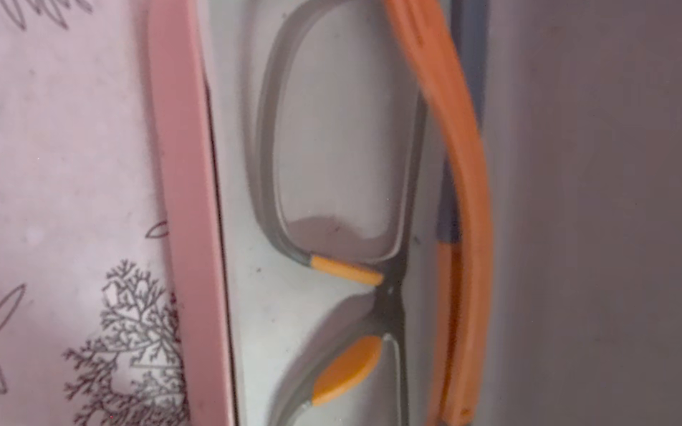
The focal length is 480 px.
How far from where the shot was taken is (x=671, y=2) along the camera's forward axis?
8.2 cm

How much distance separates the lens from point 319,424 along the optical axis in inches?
4.52

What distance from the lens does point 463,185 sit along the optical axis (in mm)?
90

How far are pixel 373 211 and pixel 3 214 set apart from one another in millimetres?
78

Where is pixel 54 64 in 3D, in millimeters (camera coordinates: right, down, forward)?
(-43, -21, 65)

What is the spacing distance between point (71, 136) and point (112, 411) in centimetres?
4.8

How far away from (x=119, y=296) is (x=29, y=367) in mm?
18

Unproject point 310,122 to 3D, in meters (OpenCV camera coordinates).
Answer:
(-0.007, -0.016, 0.097)

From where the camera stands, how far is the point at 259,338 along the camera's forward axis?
98 mm

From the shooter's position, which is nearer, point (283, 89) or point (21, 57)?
point (21, 57)

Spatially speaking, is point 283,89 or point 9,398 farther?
point 283,89

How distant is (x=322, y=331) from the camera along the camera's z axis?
110 millimetres

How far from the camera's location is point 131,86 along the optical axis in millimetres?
74

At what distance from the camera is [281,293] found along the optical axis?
10.0cm

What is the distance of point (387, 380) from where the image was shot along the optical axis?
0.131 meters

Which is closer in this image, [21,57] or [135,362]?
[21,57]

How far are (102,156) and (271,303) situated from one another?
0.044 meters

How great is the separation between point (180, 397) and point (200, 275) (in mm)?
27

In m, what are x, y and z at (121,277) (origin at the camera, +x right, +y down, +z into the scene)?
(-0.038, 0.011, 0.078)

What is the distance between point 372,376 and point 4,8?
10.7 centimetres

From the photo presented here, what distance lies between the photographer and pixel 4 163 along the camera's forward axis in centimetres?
6.1
